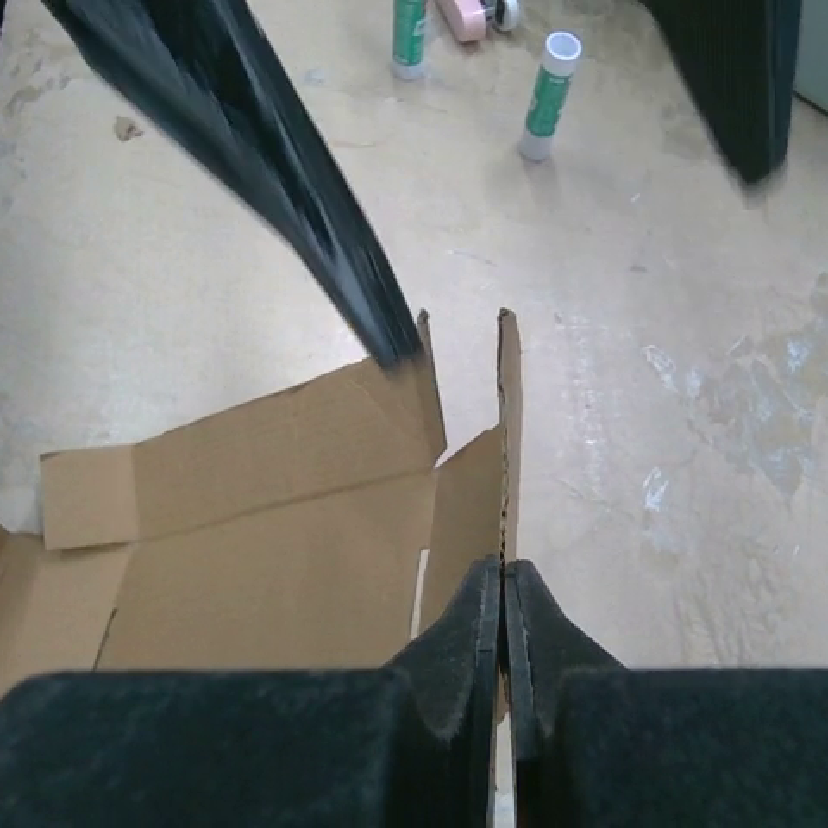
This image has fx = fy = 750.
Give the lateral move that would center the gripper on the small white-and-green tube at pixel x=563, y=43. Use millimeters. Right 29 mm.
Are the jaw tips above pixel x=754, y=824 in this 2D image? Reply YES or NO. YES.
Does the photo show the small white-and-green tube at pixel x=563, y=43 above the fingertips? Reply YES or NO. YES.
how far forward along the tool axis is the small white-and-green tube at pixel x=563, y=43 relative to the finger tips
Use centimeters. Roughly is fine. 34 cm.
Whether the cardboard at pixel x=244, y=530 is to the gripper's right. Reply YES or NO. NO.
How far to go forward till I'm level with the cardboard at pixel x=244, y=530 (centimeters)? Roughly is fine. 12 cm.
